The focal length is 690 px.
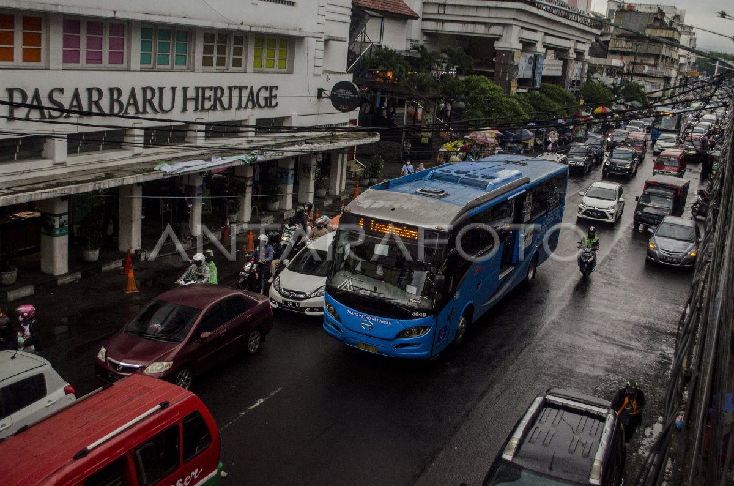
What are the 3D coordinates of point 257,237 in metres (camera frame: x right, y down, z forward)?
(-3.78, -0.18, 23.73)

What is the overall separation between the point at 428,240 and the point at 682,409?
5.57m

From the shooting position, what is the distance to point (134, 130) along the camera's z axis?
748 inches

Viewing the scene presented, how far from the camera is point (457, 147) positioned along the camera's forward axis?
35844 millimetres

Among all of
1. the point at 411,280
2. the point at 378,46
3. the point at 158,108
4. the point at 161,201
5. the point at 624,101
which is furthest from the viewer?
the point at 624,101

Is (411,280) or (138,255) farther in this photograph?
(138,255)

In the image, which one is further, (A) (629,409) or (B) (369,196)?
(B) (369,196)

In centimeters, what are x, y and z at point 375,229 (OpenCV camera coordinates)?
(16, -26, 1329)

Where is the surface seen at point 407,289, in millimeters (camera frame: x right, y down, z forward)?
(752, 879, 12961)

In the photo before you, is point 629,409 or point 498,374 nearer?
point 629,409

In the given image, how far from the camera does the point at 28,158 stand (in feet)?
53.6

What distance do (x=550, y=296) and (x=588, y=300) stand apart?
1.05 m

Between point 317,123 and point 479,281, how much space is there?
14635 mm

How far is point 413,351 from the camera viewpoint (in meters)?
13.0

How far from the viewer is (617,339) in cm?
1639

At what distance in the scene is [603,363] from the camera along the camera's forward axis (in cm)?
1488

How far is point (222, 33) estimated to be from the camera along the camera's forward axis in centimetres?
2178

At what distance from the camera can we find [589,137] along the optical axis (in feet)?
164

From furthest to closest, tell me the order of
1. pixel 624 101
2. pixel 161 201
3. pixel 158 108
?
pixel 624 101 → pixel 161 201 → pixel 158 108

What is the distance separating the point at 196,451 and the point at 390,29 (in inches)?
1626

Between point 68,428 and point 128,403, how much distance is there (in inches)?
27.1

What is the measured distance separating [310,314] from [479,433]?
5.75 metres

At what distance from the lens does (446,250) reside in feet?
42.7
